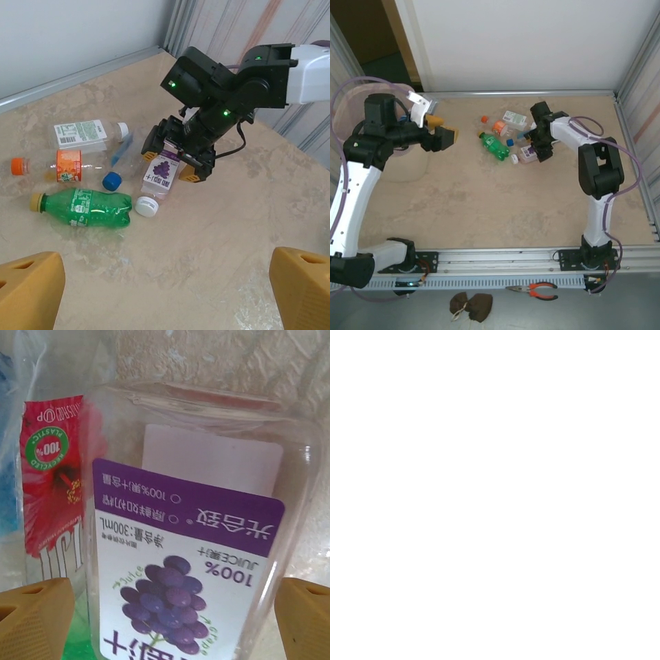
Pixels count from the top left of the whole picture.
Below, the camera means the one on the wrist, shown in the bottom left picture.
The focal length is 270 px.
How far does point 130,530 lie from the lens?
0.079 metres

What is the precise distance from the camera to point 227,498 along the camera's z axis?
6.7cm

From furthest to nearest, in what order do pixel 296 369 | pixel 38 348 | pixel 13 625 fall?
1. pixel 38 348
2. pixel 296 369
3. pixel 13 625

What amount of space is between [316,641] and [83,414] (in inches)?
3.48

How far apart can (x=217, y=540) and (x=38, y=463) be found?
5.3 centimetres

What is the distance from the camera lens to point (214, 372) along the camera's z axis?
93 millimetres

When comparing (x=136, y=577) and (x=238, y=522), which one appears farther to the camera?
(x=136, y=577)

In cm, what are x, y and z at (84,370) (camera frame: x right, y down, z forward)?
(-3.2, -4.9, 10.7)

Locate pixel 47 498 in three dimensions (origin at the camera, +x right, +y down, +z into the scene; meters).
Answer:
(-0.036, 0.001, 0.083)

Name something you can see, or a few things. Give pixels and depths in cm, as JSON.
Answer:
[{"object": "red-labelled bottle", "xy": [54, 488], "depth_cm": 8.4}, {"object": "grape juice bottle", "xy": [187, 557], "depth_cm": 7.8}]

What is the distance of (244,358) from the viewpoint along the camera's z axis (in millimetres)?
88

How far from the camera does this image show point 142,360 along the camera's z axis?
0.098m

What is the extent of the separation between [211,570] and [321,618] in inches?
1.16

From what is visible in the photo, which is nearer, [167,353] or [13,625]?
[13,625]

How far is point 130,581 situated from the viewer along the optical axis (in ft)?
0.296

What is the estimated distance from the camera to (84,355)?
0.104 m

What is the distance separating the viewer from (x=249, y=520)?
0.222ft

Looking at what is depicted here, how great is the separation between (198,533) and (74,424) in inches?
1.90
